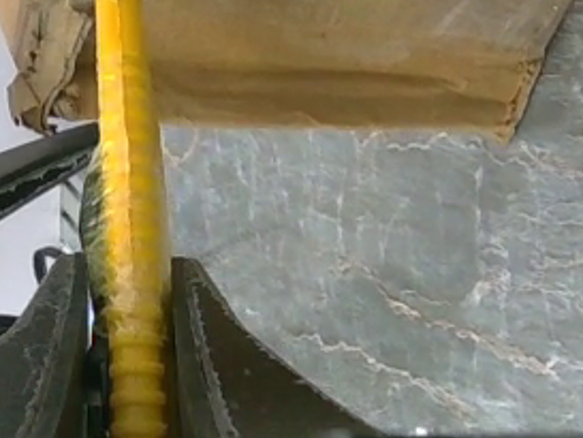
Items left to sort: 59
Input: Estimate depth: the point at column 411, row 325. A rough figure will do.
Output: About 0.30 meters
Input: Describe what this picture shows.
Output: A long yellow ridged object is between two dark gripper fingers, above a grey veined surface with a creased brown item at the top.
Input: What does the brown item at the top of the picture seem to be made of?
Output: Paper or cardboard
Input: Please tell me whether the point located at column 127, row 133 or the point at column 453, row 270 is farther from the camera.
Output: The point at column 453, row 270
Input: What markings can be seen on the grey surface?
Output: It has pale, irregular streaks and veins running across it, a bit like marble.
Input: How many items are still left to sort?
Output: There are 59 items left to sort.
Input: Distance, the point at column 182, row 334 to the point located at column 127, row 133? A rough figure will do.
Output: About 0.03 meters
